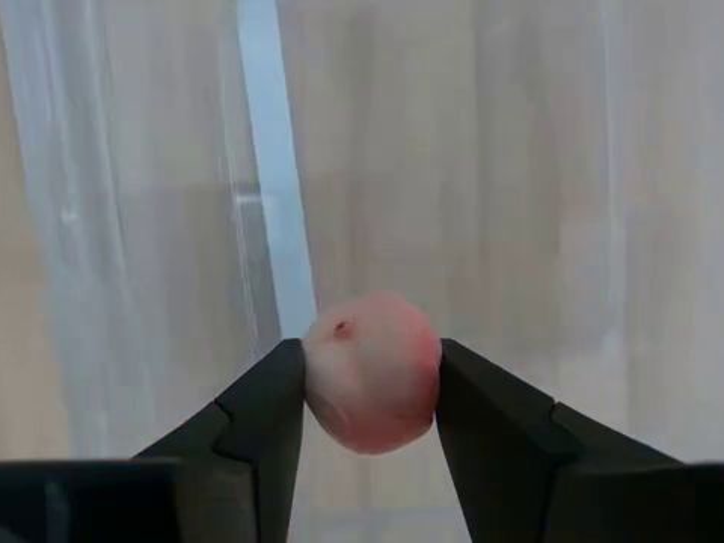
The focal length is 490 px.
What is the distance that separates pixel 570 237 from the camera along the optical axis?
0.170m

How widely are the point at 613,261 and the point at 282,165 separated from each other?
117 mm

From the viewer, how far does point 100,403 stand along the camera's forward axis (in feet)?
0.522

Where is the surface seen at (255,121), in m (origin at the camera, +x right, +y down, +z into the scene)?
(-0.035, -0.049, 0.156)

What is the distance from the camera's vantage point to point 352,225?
16.2cm

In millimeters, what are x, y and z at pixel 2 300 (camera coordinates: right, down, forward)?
(-120, 10, 153)

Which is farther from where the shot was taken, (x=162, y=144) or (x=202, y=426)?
(x=162, y=144)

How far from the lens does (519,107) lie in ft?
0.540

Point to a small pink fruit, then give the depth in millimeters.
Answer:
(371, 370), 99 millimeters

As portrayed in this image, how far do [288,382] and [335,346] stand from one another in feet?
0.070

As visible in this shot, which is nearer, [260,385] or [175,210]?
[260,385]

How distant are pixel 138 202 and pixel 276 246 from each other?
0.047m

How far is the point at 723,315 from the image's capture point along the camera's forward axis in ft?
0.585

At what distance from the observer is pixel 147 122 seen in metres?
0.152

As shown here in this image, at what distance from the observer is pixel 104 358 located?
0.158m

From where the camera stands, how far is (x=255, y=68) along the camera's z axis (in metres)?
0.154

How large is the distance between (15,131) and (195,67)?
0.062 metres

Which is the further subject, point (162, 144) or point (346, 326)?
point (162, 144)
